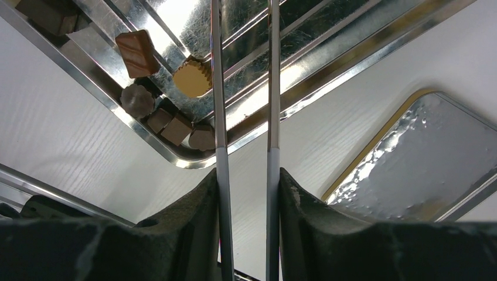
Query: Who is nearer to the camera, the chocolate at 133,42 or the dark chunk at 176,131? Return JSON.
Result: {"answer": "chocolate"}
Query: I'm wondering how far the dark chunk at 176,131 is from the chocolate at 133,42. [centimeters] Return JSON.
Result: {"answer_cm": 8.1}
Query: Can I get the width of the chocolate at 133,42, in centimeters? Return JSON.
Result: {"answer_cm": 2.5}
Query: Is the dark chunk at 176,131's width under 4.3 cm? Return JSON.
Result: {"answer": true}
